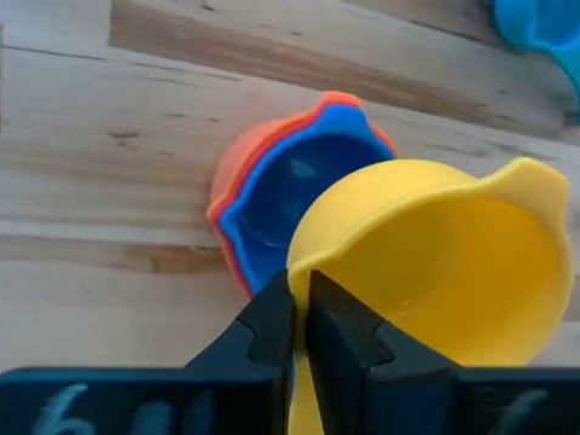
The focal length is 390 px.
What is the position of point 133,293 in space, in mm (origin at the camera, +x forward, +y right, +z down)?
(196, -81, 39)

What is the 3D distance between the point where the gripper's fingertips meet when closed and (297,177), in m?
0.062

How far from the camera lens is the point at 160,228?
192 mm

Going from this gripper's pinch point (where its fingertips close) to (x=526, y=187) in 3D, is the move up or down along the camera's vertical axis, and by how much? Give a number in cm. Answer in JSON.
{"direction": "up", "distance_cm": 2.8}

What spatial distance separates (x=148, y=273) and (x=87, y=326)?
0.041 meters

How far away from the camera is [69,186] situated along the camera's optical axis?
0.567ft

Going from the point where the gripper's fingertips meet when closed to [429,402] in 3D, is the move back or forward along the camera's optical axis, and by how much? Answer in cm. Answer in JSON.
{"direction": "back", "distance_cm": 6.9}

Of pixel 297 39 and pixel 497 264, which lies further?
pixel 297 39

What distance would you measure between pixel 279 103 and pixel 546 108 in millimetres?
182

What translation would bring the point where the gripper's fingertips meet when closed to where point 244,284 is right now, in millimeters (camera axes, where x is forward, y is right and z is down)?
(43, -21, 6)

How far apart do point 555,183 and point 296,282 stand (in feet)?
0.245

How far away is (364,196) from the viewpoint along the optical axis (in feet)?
0.355

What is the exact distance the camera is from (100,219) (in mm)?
181

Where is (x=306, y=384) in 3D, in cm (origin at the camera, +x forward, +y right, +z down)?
(9.7, 0.4, 4.1)

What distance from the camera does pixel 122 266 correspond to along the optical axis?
0.190m

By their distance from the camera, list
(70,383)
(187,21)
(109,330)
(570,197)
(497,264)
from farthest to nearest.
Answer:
1. (570,197)
2. (109,330)
3. (187,21)
4. (497,264)
5. (70,383)

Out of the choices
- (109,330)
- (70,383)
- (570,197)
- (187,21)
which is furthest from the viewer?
(570,197)

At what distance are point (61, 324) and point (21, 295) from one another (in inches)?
0.92

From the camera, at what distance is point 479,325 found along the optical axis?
0.134 metres

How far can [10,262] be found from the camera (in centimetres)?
17.2

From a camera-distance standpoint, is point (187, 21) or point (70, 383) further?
point (187, 21)

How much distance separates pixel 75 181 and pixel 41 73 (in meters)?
0.048

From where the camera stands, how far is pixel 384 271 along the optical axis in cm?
13.7

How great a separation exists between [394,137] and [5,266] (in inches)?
8.26

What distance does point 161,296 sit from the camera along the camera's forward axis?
0.660ft

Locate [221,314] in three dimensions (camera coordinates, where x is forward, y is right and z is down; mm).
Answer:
(216, -38, 54)

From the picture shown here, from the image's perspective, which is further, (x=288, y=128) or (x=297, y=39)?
(x=297, y=39)
